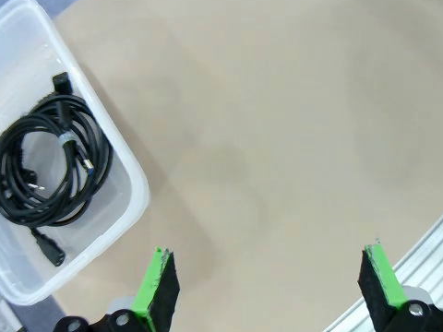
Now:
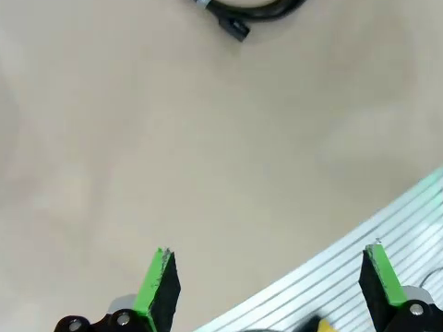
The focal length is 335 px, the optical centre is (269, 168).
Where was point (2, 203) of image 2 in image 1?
[196, 163]
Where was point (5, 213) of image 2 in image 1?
[199, 172]
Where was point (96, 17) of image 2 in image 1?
[266, 17]
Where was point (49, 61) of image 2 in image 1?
[235, 47]
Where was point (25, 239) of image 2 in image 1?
[220, 195]
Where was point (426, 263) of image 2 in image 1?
out of view
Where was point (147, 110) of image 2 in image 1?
[320, 74]
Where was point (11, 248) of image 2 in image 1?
[203, 208]
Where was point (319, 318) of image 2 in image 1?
out of view
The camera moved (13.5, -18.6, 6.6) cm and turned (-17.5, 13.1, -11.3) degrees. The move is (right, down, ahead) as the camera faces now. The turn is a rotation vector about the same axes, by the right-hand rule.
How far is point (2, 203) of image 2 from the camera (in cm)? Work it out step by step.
Match in image 1: (196, 163)
Lens distortion: too large to triangulate
Estimated depth ≈ 28.4 cm
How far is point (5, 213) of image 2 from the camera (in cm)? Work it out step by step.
Match in image 1: (199, 172)
Lens distortion: too large to triangulate
Estimated depth ≈ 28.7 cm
